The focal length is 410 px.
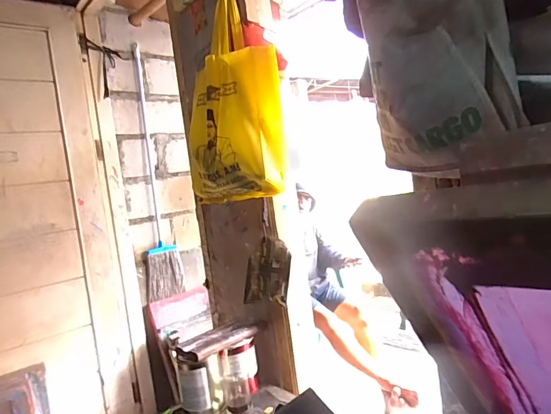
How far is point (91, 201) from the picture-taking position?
5.956 feet

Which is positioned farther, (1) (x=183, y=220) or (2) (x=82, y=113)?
(1) (x=183, y=220)

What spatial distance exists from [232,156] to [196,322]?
1.363 metres

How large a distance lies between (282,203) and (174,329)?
118.8cm

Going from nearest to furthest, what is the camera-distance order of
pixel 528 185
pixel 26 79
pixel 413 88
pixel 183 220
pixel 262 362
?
1. pixel 528 185
2. pixel 413 88
3. pixel 262 362
4. pixel 26 79
5. pixel 183 220

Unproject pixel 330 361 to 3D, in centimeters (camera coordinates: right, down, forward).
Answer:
(25.9, 72.5, 193.2)

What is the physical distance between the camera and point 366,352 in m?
1.964

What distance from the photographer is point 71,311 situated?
5.629 ft

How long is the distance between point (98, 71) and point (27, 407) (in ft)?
4.667

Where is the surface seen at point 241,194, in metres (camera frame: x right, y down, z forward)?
(-0.083, -0.032, 0.992)

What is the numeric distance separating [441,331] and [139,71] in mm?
2134

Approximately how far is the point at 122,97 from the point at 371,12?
178.9 centimetres

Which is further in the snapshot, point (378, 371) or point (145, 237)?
point (145, 237)

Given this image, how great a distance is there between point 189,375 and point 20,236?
42.64 inches

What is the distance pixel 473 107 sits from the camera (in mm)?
489

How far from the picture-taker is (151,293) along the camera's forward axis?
6.725ft

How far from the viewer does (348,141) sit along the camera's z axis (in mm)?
2610

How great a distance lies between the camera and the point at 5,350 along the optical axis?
60.96 inches

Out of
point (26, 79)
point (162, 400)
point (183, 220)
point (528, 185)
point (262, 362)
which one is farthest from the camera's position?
point (183, 220)

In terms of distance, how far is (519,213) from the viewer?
0.792 feet

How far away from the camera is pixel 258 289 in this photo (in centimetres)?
103.0

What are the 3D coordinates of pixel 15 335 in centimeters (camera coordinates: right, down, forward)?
(-100.5, 49.6, 158.1)

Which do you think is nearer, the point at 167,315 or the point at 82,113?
the point at 82,113
